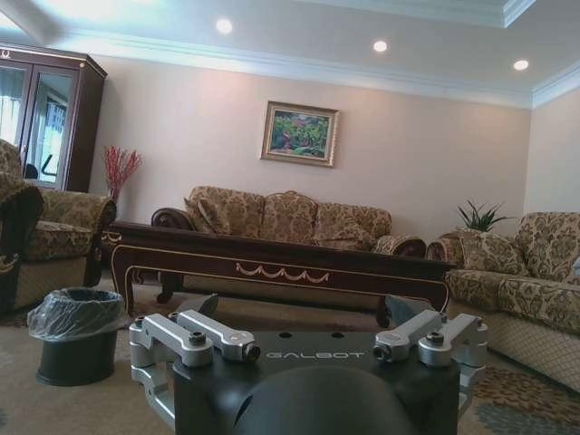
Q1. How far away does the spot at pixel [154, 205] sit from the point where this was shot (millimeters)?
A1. 3776 mm

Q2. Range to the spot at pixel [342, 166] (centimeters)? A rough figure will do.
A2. 390 cm

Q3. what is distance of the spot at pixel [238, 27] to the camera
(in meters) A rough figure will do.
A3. 3.47 m

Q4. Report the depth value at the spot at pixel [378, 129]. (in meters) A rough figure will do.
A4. 3.93 m

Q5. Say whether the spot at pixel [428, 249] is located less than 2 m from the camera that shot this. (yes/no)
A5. no

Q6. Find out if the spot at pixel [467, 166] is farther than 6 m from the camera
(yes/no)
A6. no

